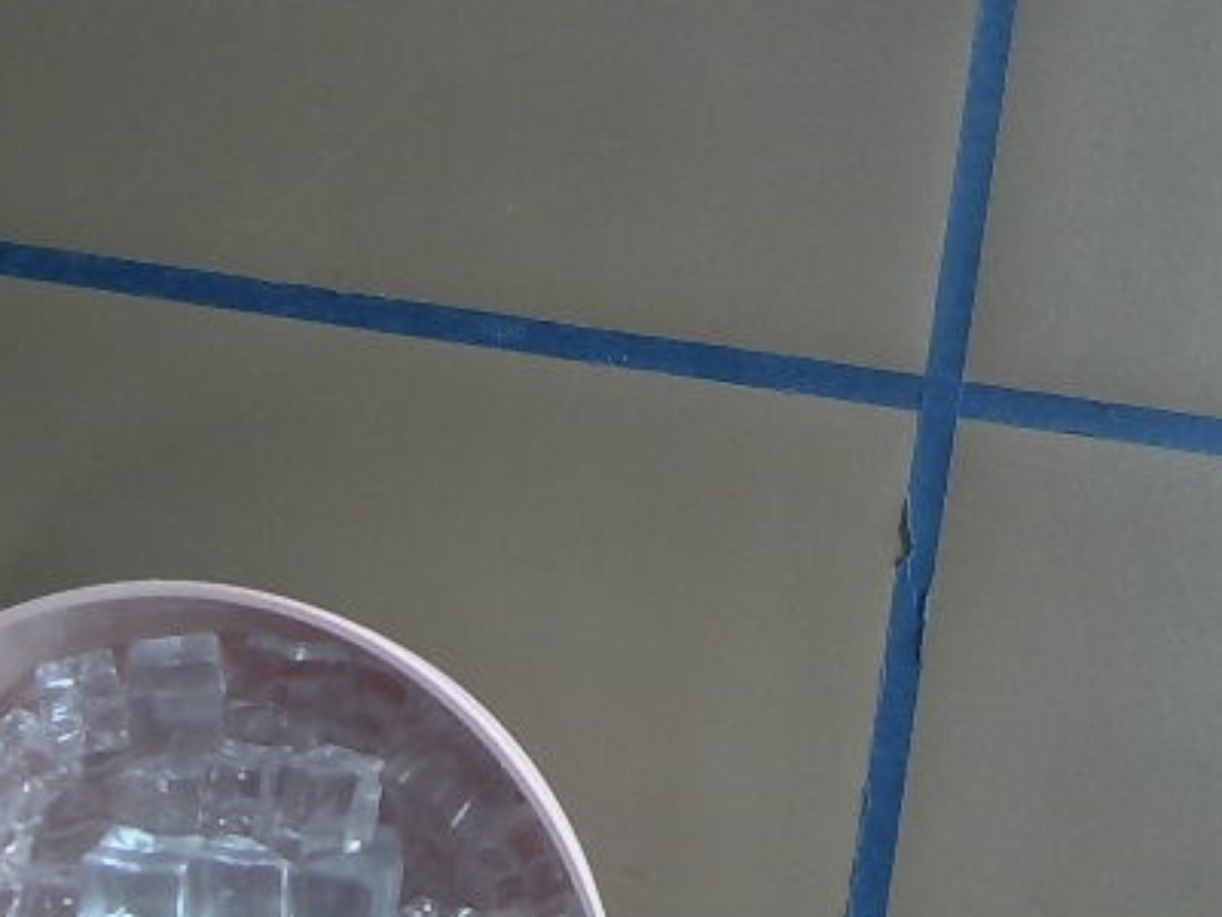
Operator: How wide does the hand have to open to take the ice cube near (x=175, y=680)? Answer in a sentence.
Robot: To fit around the ice cube near (x=175, y=680), the fingers should spread 2.4 centimeters.
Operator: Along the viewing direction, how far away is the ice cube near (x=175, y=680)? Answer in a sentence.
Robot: From where the picture was taken, the ice cube near (x=175, y=680) is about 34.9 centimeters away.
